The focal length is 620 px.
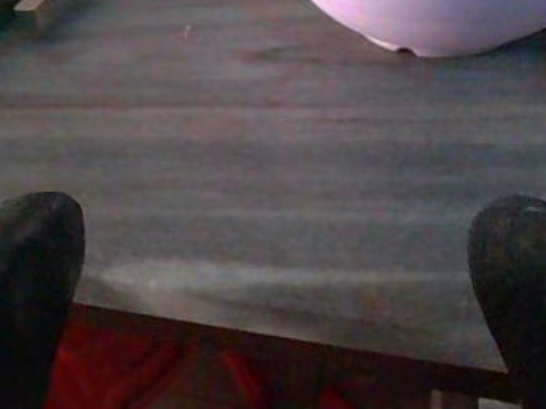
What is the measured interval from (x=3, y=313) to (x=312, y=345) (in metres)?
0.096

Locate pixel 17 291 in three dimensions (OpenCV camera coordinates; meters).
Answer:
(-0.030, 0.010, 0.072)

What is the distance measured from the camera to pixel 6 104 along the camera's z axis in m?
0.218

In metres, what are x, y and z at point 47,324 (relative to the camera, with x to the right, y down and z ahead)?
(-0.030, 0.016, 0.081)

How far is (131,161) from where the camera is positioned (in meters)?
0.189

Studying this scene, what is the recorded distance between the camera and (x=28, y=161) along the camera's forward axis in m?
0.193

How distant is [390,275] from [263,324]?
33 mm

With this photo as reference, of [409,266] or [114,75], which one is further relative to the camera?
[114,75]

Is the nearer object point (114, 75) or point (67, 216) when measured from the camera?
point (67, 216)

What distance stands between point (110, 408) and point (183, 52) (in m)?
0.342

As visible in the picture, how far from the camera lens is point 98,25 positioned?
259 mm

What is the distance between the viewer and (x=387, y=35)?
0.712ft

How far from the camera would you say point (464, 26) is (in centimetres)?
20.5

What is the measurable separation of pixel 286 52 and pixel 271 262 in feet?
0.319

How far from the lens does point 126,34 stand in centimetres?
25.1

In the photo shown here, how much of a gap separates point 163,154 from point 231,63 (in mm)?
53

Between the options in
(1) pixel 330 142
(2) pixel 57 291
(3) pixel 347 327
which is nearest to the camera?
(2) pixel 57 291

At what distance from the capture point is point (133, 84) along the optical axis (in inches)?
8.66

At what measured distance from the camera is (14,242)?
7.5 cm

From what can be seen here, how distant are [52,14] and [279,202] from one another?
0.158 m

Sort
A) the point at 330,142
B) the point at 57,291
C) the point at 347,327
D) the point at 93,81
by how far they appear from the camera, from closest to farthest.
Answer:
the point at 57,291 → the point at 347,327 → the point at 330,142 → the point at 93,81

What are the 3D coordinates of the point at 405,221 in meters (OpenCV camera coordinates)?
(0.034, 0.004, 0.164)

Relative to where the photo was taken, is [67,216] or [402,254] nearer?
[67,216]
